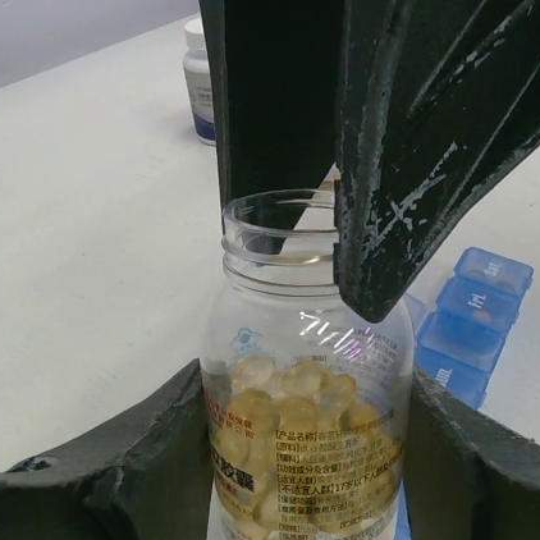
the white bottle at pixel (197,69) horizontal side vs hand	left
